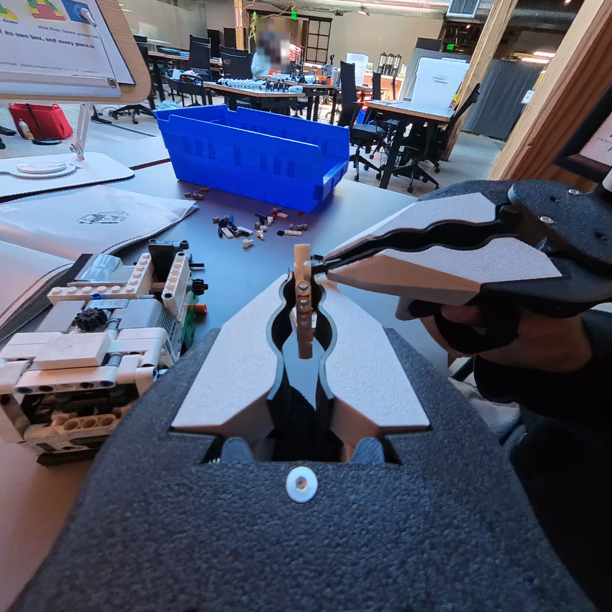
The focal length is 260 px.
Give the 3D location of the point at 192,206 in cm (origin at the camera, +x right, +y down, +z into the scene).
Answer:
(-17.4, -15.1, 39.1)

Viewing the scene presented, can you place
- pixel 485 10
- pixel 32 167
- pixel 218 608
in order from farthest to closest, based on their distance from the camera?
pixel 485 10, pixel 32 167, pixel 218 608

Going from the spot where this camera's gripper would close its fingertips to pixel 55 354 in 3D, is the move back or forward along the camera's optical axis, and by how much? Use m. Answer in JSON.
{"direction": "back", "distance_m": 0.034}

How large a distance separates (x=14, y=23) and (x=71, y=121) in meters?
4.565

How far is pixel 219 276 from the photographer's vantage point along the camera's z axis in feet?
0.936

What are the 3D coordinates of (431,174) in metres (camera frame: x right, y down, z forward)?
(1.831, -1.910, 3.739)

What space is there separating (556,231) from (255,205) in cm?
39.9

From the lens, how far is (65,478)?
14.2cm

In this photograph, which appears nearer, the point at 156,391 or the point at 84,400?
the point at 156,391

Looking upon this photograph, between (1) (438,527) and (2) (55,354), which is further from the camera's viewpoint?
(2) (55,354)

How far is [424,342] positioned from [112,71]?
0.563 meters

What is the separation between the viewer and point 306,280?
0.121 metres

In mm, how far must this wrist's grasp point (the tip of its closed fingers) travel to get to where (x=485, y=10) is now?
8180

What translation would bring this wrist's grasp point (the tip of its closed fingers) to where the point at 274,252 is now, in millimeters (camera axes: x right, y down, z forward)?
(-41, -55, 182)

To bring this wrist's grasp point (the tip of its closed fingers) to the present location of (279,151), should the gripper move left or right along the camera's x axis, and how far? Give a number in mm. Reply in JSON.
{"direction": "left", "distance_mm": 40}

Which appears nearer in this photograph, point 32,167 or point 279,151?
point 279,151

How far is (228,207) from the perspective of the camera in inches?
16.46

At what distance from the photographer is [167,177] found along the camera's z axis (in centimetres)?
48.0

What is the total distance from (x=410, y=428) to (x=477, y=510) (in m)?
0.018

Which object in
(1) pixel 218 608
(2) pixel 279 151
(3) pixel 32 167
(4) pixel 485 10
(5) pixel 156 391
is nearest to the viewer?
(1) pixel 218 608

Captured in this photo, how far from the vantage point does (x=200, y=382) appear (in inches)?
2.96

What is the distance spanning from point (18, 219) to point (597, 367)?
548 mm

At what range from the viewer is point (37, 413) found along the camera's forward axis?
0.441 feet

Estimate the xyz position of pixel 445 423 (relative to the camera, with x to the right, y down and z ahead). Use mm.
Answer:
(35, 30, 65)

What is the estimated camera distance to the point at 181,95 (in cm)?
240.7

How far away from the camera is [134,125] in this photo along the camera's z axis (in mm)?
3697

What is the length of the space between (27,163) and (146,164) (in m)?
0.175
